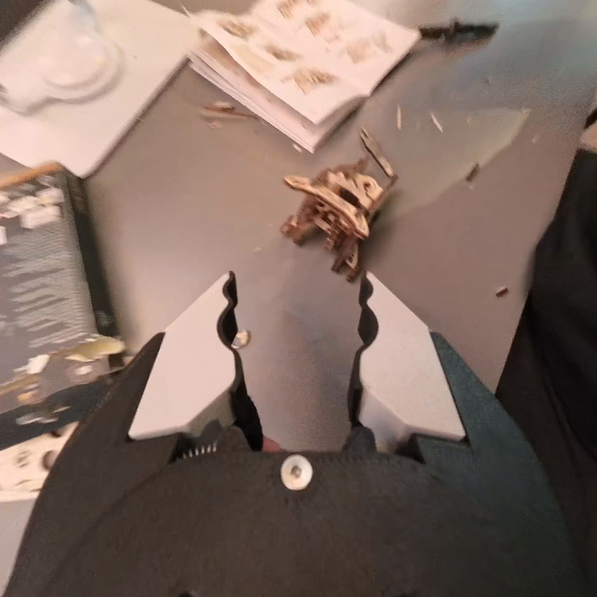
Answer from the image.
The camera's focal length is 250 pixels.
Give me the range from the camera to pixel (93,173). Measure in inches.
The distance from the camera to pixel (93,173) is 9.2 in.

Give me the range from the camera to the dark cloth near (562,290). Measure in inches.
The distance from the camera to the dark cloth near (562,290) is 7.9 in.

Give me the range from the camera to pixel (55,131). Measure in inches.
The distance from the camera to pixel (55,131) is 9.4 in.

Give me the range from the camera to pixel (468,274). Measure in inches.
The distance from the camera to pixel (468,274) is 8.2 in.

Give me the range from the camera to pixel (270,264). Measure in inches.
The distance from the camera to pixel (270,264) is 8.4 in.

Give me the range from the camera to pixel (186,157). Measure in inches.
The distance from the camera to pixel (186,157) is 9.3 in.

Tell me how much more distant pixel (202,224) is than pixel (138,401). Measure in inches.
Behind pixel (138,401), at a greater camera distance, sits pixel (202,224), by 6.1 in.

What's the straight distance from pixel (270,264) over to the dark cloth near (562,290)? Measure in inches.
Measured point to point, pixel (270,264) and the dark cloth near (562,290) are 9.3 in apart.

